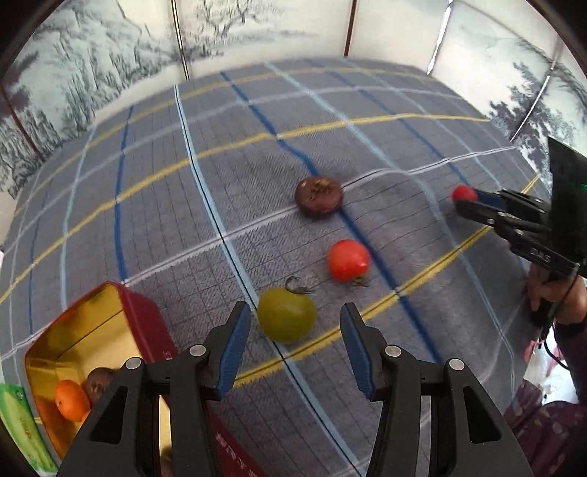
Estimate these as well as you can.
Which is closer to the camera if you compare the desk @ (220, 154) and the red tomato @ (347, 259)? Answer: The red tomato
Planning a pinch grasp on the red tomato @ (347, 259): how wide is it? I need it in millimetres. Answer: 33 mm
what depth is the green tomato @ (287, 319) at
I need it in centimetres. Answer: 13.0 cm
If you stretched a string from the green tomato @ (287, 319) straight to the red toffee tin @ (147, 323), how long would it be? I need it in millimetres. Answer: 95 mm
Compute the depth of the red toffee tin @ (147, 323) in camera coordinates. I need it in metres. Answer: 0.122 m
